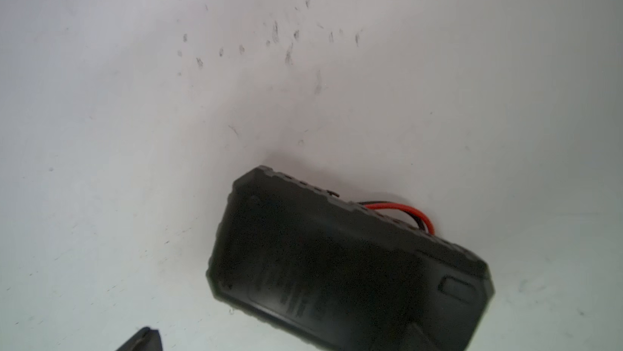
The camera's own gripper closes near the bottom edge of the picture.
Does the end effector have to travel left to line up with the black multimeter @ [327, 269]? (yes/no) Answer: No.
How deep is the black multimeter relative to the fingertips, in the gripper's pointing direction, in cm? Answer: 2.8 cm.
